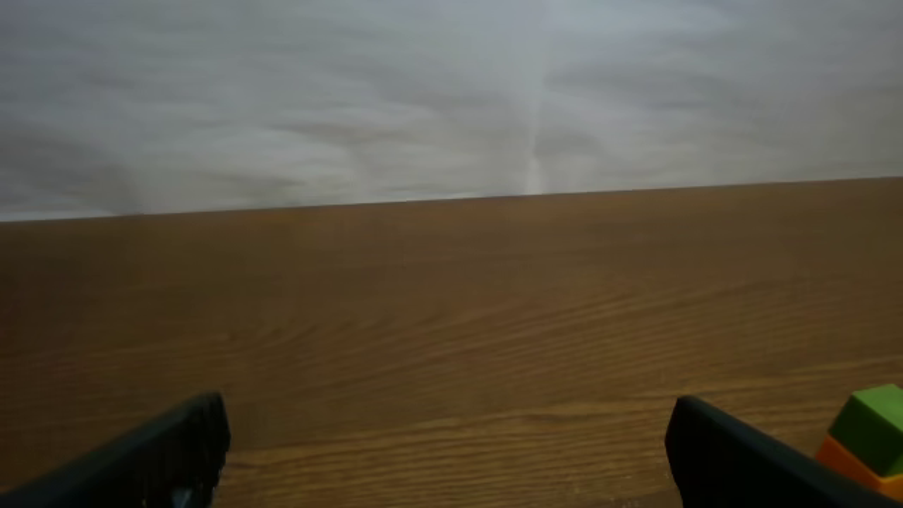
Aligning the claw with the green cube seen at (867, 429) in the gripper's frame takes 19 cm right and 9 cm down.
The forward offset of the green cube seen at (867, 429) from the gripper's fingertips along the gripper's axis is 9 cm.
